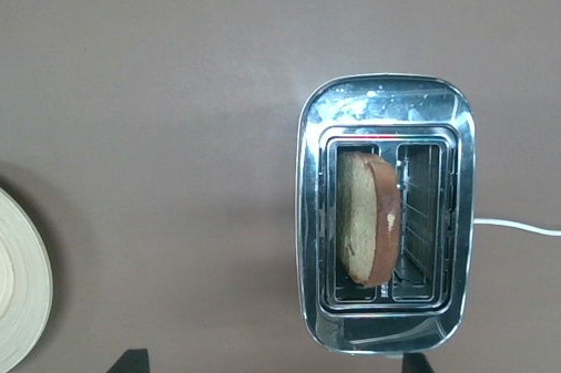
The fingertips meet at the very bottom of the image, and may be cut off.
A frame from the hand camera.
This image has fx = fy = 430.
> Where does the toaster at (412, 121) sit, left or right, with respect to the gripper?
right
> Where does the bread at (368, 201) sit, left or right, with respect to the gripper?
right
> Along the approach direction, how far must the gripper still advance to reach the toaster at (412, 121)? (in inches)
~8.1in
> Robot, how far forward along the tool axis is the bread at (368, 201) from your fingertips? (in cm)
~17.5cm
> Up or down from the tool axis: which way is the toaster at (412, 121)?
up
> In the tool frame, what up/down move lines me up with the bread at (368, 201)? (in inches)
up by 1.7in
